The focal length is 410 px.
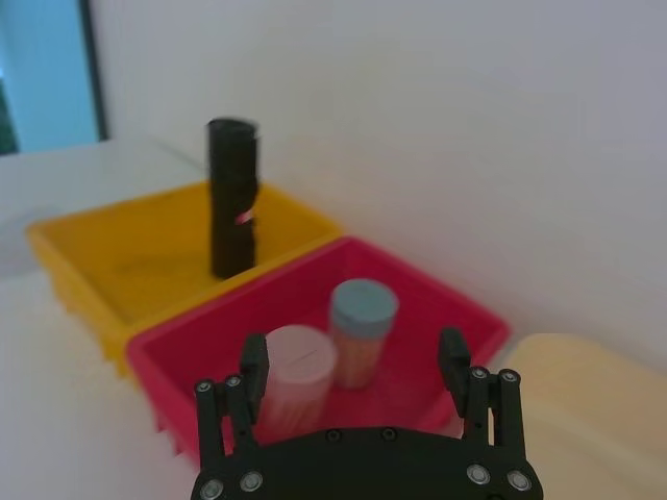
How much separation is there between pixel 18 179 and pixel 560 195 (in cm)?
72.1

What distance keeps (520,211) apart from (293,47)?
285 millimetres

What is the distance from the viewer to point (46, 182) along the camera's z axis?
61.7 cm

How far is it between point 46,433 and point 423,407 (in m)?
0.29

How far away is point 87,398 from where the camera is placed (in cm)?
32.2

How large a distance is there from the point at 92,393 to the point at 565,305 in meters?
0.40

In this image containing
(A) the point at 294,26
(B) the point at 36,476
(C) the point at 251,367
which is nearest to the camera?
(C) the point at 251,367

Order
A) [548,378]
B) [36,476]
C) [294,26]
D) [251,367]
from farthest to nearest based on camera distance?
[294,26] > [548,378] > [36,476] > [251,367]

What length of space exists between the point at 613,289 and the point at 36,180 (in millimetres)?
751

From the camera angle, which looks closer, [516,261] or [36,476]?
[36,476]

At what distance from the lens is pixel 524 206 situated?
0.34 meters

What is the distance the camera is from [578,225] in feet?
1.06

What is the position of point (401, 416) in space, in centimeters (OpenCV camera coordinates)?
(5.6, 14.1, 34.7)

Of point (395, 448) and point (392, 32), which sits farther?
point (392, 32)

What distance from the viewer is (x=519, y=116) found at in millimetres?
318

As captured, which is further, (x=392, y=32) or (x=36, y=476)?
(x=392, y=32)

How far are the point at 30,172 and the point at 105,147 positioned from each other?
129 mm

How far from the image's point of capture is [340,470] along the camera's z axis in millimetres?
104

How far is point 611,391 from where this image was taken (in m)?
0.33

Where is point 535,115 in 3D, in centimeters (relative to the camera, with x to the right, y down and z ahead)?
(15.3, -10.3, 31.1)

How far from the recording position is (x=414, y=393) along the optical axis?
1.203 ft

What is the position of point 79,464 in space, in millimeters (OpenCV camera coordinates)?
(-177, 149, 281)

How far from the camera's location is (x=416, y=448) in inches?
4.25
